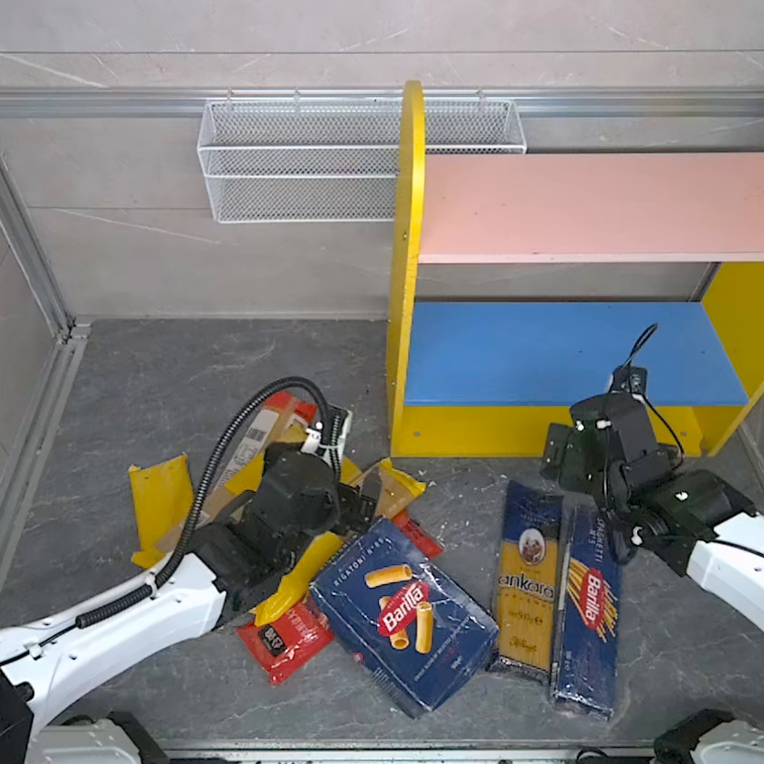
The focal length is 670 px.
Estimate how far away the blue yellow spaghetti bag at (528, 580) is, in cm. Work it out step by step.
Edge pixels: (524, 675), (531, 485)
True span: about 26.7 cm
Apparent span = sqrt((531 - 524)^2 + (675 - 485)^2) = 190 px
Distance = focal length * true span / apparent span = 670 * 26.7 / 190 = 94.2 cm
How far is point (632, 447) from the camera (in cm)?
60.0
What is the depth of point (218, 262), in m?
1.147
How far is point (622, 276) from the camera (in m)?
1.197
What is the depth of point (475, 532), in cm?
96.0
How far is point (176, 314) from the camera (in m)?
1.253
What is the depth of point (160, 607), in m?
0.526
